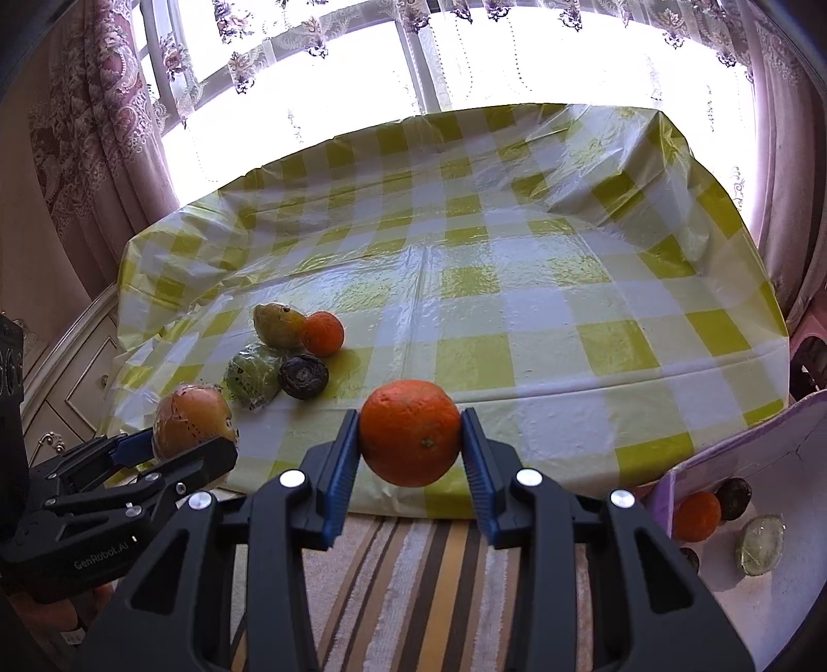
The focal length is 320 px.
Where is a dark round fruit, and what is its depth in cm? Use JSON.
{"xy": [303, 376], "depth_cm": 23.6}
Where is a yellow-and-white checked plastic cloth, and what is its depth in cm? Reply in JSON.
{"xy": [552, 264], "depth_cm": 30.4}
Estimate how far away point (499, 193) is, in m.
0.47
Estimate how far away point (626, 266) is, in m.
0.27
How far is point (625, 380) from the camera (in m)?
0.18
